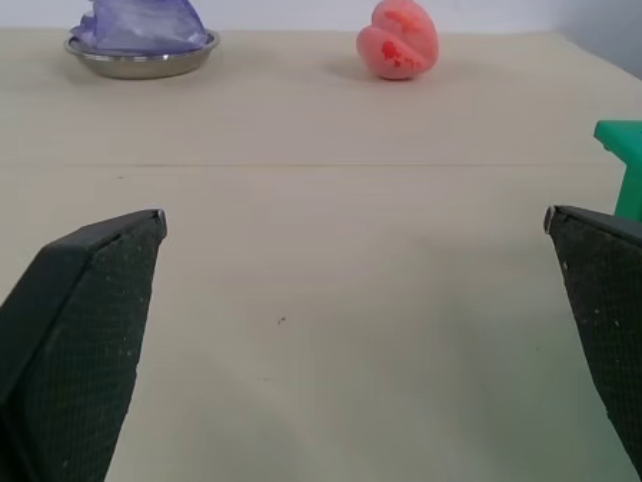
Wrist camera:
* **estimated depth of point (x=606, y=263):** 84 millimetres
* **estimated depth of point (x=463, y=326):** 232 millimetres
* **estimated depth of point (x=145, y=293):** 96 millimetres
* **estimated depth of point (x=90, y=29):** 483 millimetres
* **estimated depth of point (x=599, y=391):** 86 millimetres
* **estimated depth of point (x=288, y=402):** 197 millimetres
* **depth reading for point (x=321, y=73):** 538 millimetres
